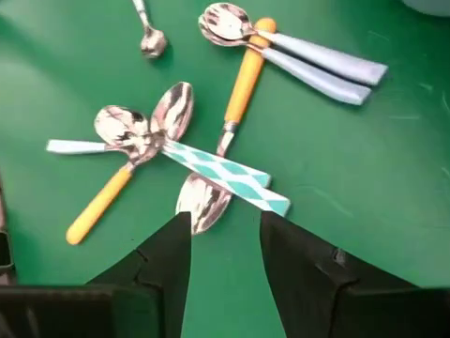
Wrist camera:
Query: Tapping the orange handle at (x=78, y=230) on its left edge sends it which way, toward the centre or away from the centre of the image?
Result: toward the centre
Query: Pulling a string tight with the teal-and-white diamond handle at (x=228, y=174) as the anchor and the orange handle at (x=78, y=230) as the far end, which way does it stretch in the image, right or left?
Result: left
